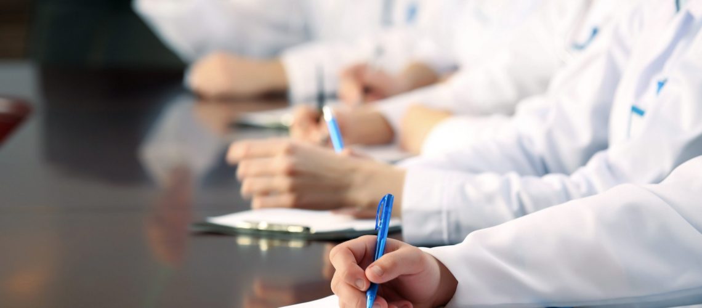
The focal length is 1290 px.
> How far off is the pen at pixel [320, 89] from whoever took this picture? A rough figure will do.
10 feet.
> When you look at this picture and think about how far things are from the camera, which would you say is nearer, the lab coat cuff at pixel [425, 207] or the lab coat sleeve at pixel [342, 58]?
The lab coat cuff.
> need distance the document on table at pixel [292, 223] to the lab coat sleeve at pixel [342, 58]
A rough figure will do.
5 feet.
